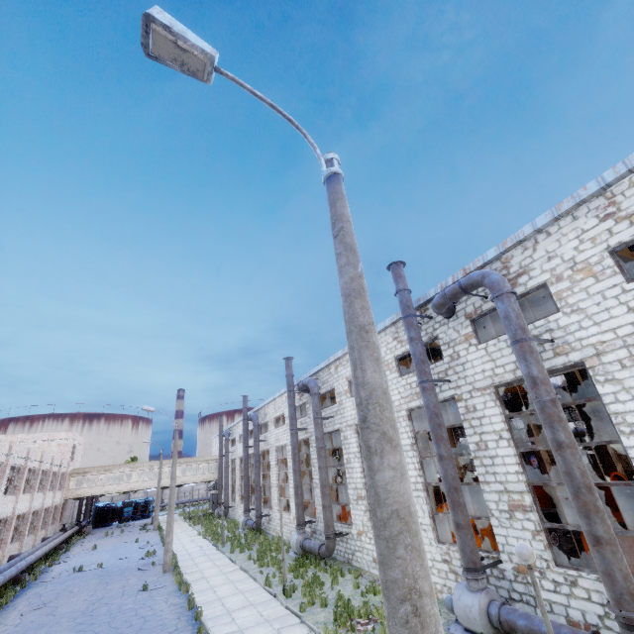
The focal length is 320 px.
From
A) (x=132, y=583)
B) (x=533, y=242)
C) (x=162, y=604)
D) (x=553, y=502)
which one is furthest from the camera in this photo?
(x=553, y=502)

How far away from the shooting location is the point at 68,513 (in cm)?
4434

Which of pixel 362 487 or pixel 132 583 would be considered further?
pixel 132 583

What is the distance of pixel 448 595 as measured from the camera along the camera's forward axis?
417 inches

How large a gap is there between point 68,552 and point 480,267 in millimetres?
43127

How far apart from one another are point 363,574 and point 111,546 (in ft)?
94.9

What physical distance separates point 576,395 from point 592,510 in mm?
20550

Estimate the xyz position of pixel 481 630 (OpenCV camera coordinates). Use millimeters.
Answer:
(4699, 8932, 9031)

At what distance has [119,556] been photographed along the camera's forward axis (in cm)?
2617

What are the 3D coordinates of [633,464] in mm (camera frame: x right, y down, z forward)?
(7617, 3540, 7629)

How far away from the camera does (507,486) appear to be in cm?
1020

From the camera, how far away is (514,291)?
9.61 meters

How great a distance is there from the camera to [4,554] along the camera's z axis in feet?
76.7

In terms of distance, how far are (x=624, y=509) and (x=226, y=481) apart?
37.5 m

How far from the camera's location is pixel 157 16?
3.70 metres

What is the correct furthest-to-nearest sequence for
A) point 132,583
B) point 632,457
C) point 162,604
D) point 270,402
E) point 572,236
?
point 270,402, point 132,583, point 162,604, point 572,236, point 632,457

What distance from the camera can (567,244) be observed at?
9.34 m

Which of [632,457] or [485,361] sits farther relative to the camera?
[485,361]

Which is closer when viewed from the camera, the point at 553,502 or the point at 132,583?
the point at 132,583

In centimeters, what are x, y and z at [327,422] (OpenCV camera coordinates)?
(68, 694, 2086)

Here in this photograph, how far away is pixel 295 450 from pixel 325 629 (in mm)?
12244

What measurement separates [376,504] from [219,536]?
31557 mm

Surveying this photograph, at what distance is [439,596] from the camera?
1206 centimetres
